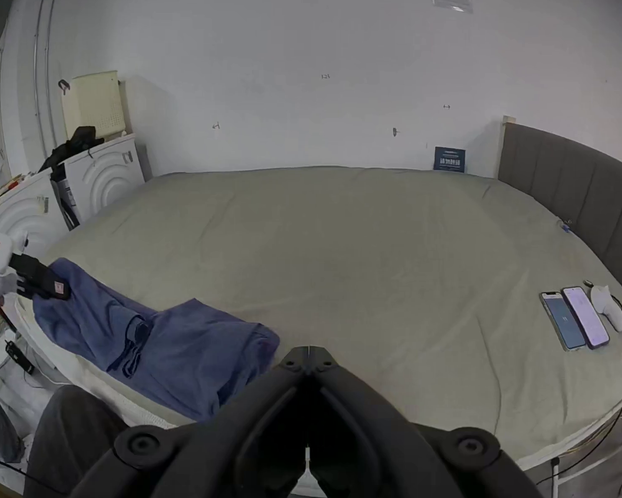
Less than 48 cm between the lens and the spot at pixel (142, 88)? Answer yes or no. no
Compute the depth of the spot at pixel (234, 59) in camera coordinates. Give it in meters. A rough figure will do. 0.95 m
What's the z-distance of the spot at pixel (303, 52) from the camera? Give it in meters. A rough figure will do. 0.90 m
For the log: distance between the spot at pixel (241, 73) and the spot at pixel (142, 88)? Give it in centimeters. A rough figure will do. 78 cm
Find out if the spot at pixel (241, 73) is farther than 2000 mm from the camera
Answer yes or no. no
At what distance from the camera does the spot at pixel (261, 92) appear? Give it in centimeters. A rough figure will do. 104 cm
